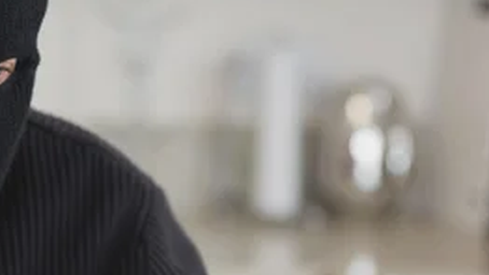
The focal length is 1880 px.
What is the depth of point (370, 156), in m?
3.148
